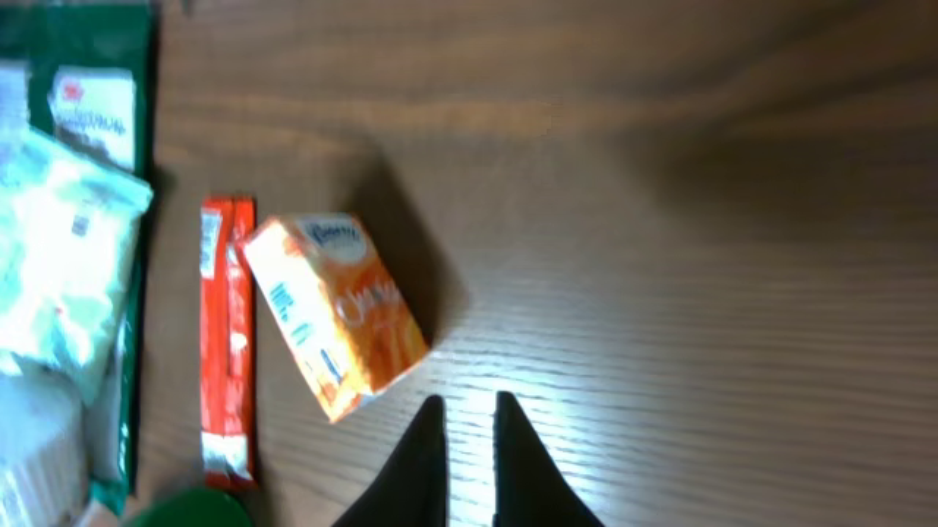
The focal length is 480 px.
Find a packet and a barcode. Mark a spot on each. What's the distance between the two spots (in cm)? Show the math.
Packet: at (349, 330), depth ≈ 17.0 cm
Barcode: at (210, 217), depth ≈ 24.8 cm
Offset in the image plane ≈ 10.4 cm
Depth offset = 24.8 - 17.0 = 7.8 cm
Straight-line distance = sqrt(offset in the image plane^2 + depth offset^2) = sqrt(10.4^2 + 7.8^2) = 13.0 cm
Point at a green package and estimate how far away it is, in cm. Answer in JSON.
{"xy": [76, 49], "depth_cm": 26.6}
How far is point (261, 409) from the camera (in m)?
0.253
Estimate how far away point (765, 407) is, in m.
0.167
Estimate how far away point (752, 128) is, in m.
0.162
